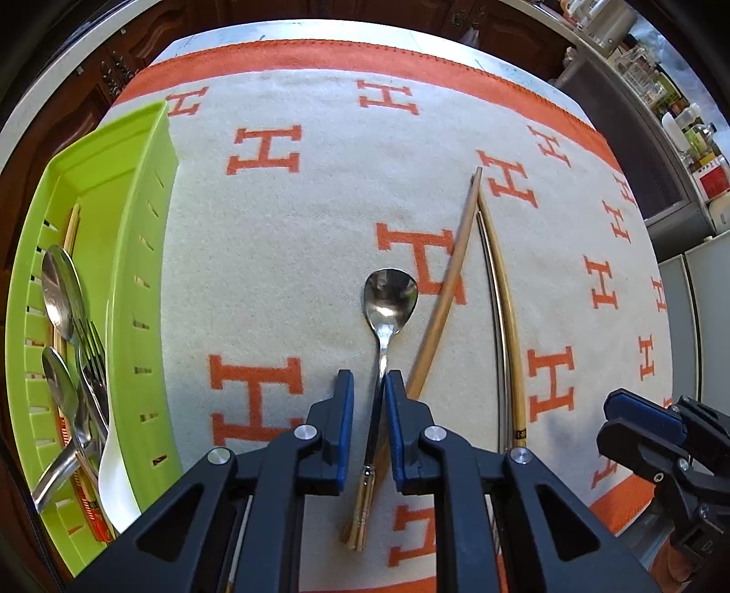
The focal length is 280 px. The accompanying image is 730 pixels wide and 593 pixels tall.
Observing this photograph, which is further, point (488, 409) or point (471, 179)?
point (471, 179)

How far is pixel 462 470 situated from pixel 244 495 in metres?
0.063

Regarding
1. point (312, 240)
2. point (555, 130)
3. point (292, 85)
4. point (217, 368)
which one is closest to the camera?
point (217, 368)

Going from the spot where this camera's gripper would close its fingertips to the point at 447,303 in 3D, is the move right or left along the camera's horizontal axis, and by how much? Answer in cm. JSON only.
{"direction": "right", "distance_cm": 4.4}

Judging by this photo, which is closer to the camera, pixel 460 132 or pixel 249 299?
pixel 249 299

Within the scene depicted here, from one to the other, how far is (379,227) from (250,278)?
0.239ft

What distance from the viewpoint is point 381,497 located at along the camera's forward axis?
0.387 ft

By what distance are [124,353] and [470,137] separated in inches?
10.10

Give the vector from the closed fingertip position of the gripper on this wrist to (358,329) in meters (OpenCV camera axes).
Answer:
(-0.002, -0.025, 0.004)

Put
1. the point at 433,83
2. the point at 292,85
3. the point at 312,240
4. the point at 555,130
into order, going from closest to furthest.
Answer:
the point at 312,240
the point at 292,85
the point at 433,83
the point at 555,130

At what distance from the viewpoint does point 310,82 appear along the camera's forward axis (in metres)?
0.169

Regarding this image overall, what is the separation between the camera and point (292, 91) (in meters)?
0.164

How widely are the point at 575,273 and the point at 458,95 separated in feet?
0.620

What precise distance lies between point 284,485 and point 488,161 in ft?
0.745

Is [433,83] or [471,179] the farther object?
[433,83]

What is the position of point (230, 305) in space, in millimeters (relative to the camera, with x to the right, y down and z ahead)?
(-65, -2, 127)

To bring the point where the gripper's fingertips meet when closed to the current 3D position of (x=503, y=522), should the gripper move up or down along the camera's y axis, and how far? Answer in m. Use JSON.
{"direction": "down", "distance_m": 0.023}

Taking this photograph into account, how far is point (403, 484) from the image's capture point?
6.6cm

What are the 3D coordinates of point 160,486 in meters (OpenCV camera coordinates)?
(-0.087, 0.076, 0.079)

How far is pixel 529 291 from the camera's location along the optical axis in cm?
15.7

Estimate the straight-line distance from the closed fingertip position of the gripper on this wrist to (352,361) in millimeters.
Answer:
11

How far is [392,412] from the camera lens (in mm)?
91

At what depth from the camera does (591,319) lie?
164 mm

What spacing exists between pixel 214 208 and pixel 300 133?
2.95 inches

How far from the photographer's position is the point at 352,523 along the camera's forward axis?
0.362 feet

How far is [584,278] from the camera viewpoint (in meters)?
0.171

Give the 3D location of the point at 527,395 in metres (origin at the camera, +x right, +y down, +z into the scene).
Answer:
(0.098, 0.052, 0.142)
